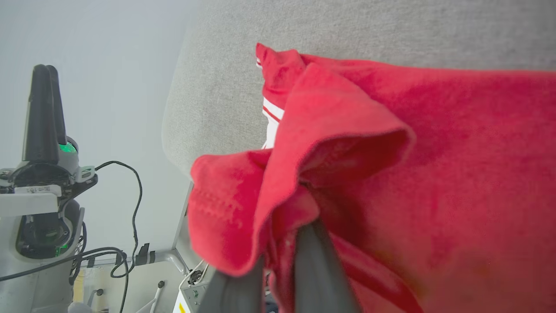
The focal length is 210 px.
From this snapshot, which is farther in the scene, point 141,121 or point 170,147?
point 141,121

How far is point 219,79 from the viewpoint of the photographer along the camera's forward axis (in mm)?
328

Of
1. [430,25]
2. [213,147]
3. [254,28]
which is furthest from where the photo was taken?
[213,147]

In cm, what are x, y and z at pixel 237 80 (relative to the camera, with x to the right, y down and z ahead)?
(-5.2, -10.0, 28.6)

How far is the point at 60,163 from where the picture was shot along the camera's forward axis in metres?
0.190

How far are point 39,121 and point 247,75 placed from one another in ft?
0.680

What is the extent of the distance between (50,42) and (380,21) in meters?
0.705

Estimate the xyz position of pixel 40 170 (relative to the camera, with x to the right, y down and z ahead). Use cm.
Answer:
(-20.8, 1.4, 17.7)

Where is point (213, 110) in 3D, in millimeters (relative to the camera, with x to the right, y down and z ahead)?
(-97, -69, 329)

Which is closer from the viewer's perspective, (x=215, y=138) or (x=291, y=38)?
(x=291, y=38)

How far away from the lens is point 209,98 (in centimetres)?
34.6

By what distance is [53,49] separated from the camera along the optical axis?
1.567 feet

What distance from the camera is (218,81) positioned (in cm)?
32.9

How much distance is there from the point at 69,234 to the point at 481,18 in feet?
1.298

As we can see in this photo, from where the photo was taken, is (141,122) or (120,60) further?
(141,122)

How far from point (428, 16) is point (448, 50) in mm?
29

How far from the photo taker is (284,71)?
6.58 inches

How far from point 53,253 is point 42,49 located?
562 millimetres

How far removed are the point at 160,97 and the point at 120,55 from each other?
0.476 ft

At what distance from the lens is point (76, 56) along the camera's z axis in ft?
1.681

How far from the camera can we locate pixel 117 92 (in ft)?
1.955

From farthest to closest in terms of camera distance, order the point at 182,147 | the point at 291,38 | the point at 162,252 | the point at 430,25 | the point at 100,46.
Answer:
1. the point at 162,252
2. the point at 100,46
3. the point at 182,147
4. the point at 291,38
5. the point at 430,25

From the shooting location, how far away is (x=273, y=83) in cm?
17.2
